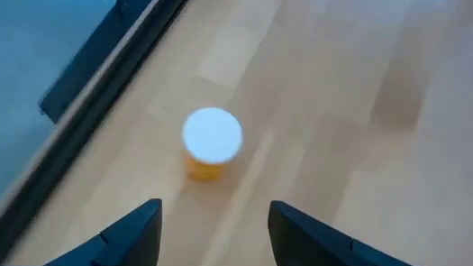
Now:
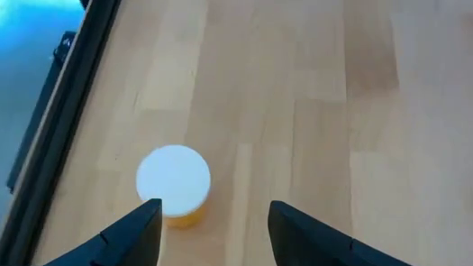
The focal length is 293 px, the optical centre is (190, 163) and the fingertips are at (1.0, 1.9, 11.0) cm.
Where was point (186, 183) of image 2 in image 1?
[221, 139]
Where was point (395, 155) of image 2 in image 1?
[390, 181]
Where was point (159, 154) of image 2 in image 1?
[205, 113]
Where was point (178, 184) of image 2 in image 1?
[215, 138]
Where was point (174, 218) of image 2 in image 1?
[201, 164]
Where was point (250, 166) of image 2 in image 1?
[269, 151]
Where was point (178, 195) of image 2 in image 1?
[212, 146]
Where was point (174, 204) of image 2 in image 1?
[207, 152]
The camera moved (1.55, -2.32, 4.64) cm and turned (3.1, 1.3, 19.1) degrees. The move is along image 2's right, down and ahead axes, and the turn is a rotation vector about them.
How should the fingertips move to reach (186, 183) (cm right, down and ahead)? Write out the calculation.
Match in image 1: (221, 139)
Lens distortion: small
Corrected for the turn = (221, 139) rotated by (-3.1, -1.3, -19.1) degrees = (207, 147)
Parallax in y = 147 - 183 = -36 px
Pixels from centre = 147 - 163 = -16 px
Depth = (focal length × move down - pixels from centre × move ahead) / parallax = (293 × (-2.32) - (-16) × 4.64) / (-36) = (-679.76 - (-74.24)) / (-36) = -605.52 / (-36) = 16.8 cm
Right of the camera = (x - centre x) × depth / focal length = (186 - 190) × 16.8 / 293 = -0.2 cm
Down from the camera = (y - centre y) × depth / focal length = (183 - 163) × 16.8 / 293 = 1.1 cm
Offset = (right, down, depth) - fingertips = (-0.2, 1.1, 16.8) - (1.0, 1.9, 11.0) = (-1.2, -0.8, 5.8) cm
Would closing now pinch that exact spot? no
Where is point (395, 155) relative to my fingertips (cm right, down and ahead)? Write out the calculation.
Match in image 1: (390, 181)
Lens distortion: small
Corrected for the turn = (390, 181) rotated by (-3.1, -1.3, -19.1) degrees = (378, 132)
Parallax in y = 132 - 155 = -23 px
Pixels from centre = 132 - 163 = -31 px
Depth = (focal length × move down - pixels from centre × move ahead) / parallax = (293 × (-2.32) - (-31) × 4.64) / (-23) = (-679.76 - (-143.84)) / (-23) = -535.92 / (-23) = 23.3 cm
Right of the camera ≈ 16.6 cm
Down from the camera ≈ -0.6 cm
Offset = (right, down, depth) - fingertips = (16.6, -0.6, 23.3) - (1.0, 1.9, 11.0) = (15.6, -2.5, 12.3) cm
Would closing now pinch that exact spot? no
